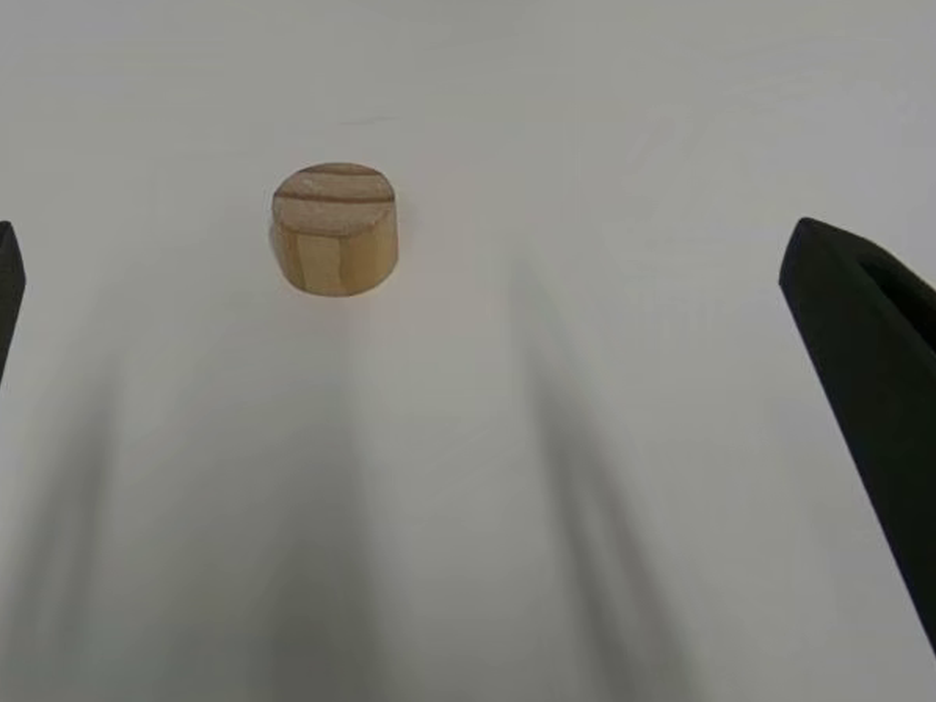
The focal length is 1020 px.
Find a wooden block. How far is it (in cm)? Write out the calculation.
Position in the image: (334, 240)
Edges: (334, 163), (334, 295)
Apparent size = 295 - 163 = 132 px
Real size ≈ 3.5 cm
Depth = focal length · real size / apparent size = 1020 · 3.5 / 132 = 27.0 cm
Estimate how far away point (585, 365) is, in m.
0.24
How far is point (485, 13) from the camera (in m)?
0.37
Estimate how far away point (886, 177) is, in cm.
27.8
